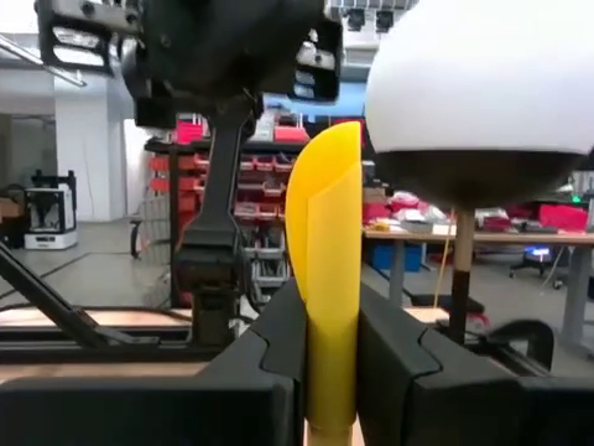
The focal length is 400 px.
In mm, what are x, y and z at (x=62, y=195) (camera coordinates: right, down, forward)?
(-2732, -325, 4525)

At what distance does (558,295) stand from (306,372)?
4.146 m

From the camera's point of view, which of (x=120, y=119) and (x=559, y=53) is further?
(x=120, y=119)

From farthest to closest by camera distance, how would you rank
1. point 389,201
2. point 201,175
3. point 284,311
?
point 389,201
point 201,175
point 284,311

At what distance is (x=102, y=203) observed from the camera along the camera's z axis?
5137 mm

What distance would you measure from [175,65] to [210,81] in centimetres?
2.1

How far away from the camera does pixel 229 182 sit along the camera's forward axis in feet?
1.668

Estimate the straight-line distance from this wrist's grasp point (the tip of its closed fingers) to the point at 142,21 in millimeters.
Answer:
176

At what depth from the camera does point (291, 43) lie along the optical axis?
0.195 meters

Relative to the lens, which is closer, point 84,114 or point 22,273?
point 22,273

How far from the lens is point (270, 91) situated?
9.39 inches

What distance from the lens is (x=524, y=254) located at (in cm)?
444.8

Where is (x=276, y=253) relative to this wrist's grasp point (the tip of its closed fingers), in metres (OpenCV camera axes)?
(-0.113, 0.136, 1.938)

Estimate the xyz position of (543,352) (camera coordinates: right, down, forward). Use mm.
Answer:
(321, 168, 526)

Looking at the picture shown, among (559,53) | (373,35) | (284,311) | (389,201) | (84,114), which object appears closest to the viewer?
(284,311)

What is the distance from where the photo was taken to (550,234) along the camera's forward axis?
2195 mm

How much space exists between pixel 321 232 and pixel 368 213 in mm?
2394

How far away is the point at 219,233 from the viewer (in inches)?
18.64

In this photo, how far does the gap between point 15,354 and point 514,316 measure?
3197 millimetres

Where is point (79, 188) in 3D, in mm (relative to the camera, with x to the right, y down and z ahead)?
(-2810, -441, 5039)

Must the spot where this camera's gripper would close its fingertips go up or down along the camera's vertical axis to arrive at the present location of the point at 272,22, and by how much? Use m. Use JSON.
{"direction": "up", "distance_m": 0.109}

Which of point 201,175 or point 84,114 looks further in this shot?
point 84,114

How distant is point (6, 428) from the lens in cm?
3.5

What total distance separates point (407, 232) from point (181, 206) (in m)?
1.298

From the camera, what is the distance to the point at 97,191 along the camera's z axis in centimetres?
510.8

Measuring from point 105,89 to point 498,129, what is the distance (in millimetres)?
5694

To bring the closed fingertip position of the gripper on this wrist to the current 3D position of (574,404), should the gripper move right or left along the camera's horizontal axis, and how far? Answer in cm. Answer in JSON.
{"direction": "right", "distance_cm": 1.7}
